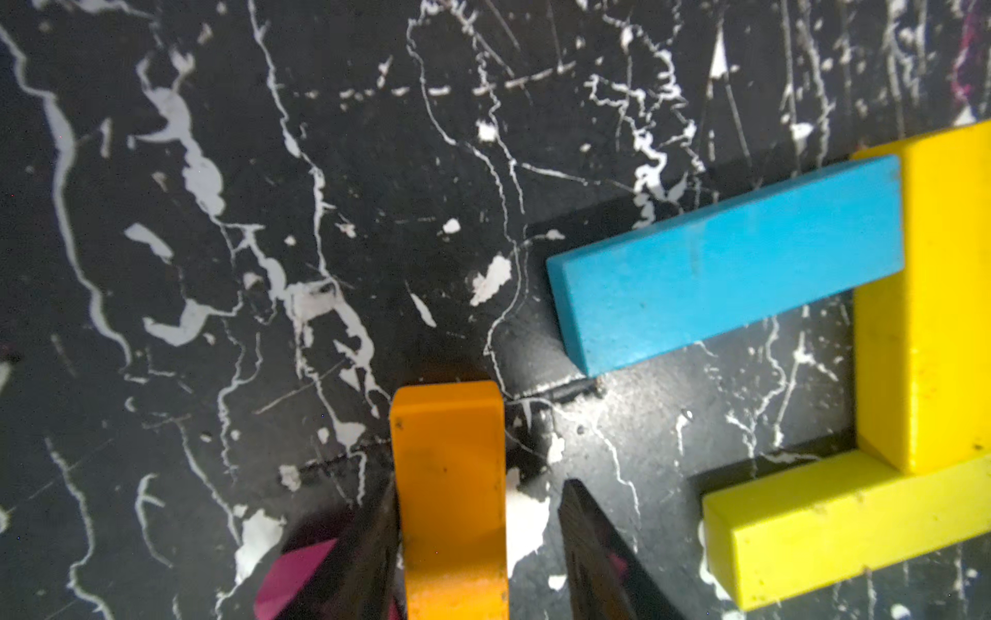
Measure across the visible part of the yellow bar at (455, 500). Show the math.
Actual span ≈ 2.6 cm
Edge pixels: (399, 502), (505, 500)
Span in the image = √((505 − 399)² + (502 − 500)²) = 106 px
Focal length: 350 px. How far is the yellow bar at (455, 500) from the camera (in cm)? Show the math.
Depth = focal length × actual span / span in the image = 350 × 2.6 / 106 = 8.6 cm
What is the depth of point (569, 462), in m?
0.11
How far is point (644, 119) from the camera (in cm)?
9.2
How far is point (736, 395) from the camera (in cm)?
10.8
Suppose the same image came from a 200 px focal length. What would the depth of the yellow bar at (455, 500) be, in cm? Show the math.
Depth = focal length × actual span / span in the image = 200 × 2.6 / 106 = 4.9 cm
